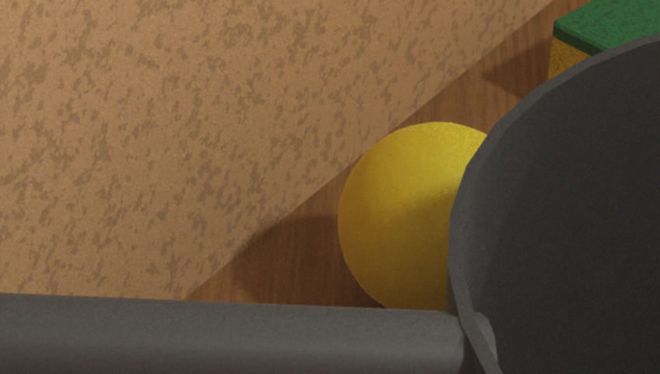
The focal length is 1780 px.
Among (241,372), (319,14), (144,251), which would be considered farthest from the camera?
(319,14)

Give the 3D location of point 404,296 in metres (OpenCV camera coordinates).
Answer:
(0.020, 0.030, 0.489)

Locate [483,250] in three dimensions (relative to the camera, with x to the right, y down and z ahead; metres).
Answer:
(0.034, 0.014, 0.398)

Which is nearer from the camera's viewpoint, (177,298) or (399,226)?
(399,226)

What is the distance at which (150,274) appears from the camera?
0.502m

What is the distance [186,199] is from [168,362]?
0.612ft

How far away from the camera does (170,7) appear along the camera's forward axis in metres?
0.463

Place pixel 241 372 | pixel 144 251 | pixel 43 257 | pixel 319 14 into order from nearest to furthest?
pixel 241 372, pixel 43 257, pixel 144 251, pixel 319 14

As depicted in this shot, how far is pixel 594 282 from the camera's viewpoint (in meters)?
0.456

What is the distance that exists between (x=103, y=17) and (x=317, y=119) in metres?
0.122

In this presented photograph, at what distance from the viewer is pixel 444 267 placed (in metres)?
0.481

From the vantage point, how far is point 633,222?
45.2cm

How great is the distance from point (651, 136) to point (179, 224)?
0.141 metres

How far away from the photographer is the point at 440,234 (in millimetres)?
478

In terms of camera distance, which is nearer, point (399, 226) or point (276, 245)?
point (399, 226)

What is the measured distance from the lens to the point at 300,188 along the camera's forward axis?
1.822 ft

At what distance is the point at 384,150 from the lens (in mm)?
494

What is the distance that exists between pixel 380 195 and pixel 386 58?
0.319ft

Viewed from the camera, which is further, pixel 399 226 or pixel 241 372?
pixel 399 226

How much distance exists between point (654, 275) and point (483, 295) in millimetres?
77

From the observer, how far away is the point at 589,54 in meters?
0.586

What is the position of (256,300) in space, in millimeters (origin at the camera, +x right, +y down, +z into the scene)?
(-22, 33, 522)

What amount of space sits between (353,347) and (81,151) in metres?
0.147
